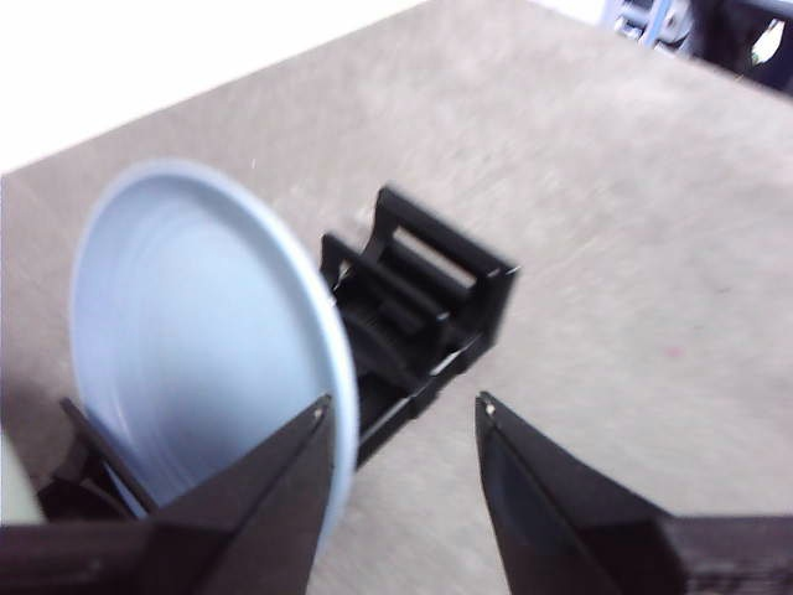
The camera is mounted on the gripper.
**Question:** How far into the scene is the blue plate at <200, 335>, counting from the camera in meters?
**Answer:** 0.281 m

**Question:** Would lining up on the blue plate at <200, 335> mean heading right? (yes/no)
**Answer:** no

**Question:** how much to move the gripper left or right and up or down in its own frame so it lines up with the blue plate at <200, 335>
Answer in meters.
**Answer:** 0.102 m left and 0.044 m down

